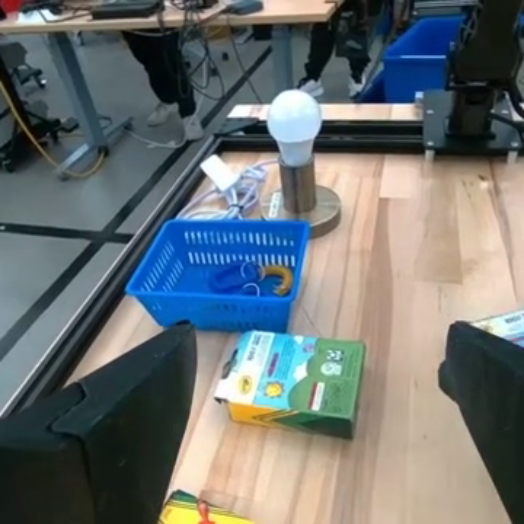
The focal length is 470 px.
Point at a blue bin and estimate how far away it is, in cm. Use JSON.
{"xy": [197, 246], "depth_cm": 50.5}
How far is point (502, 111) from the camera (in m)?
0.682
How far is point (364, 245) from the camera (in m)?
0.522
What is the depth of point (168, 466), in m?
0.089
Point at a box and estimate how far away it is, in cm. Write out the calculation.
Location: (290, 377)
Opposite edges: (222, 372), (358, 390)
Span in pixels = sqrt((358 - 222)^2 + (390 - 372)^2) = 137 px
Real span: about 10.7 cm
Distance = focal length * real span / span in pixels = 470 * 10.7 / 137 = 36.7 cm
